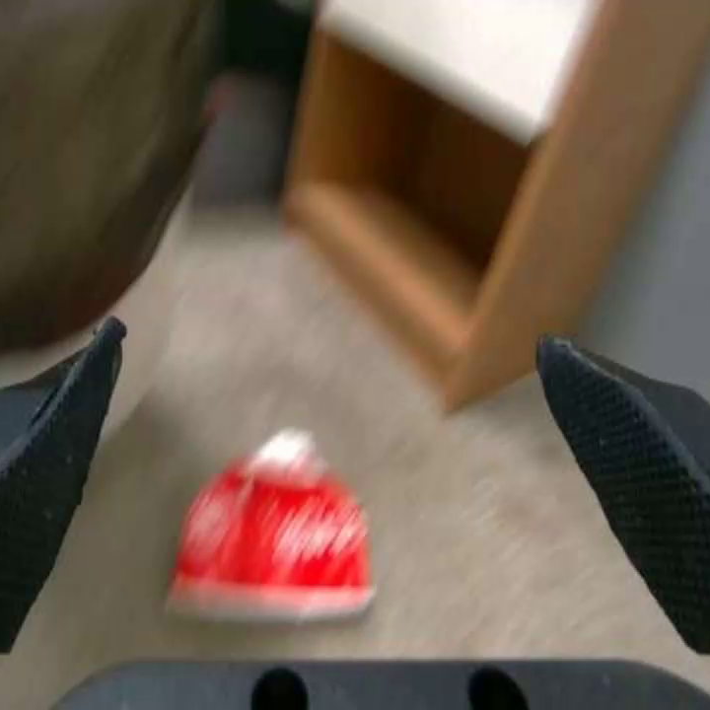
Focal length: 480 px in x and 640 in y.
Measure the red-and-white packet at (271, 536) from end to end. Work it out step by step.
Real span ≈ 15.5 cm
Edges: (270, 618), (274, 437)
Apparent span = √((274 - 270)² + (618 - 437)²) = 181 px
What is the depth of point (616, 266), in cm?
67.6
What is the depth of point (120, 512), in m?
0.393
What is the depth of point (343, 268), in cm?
75.3
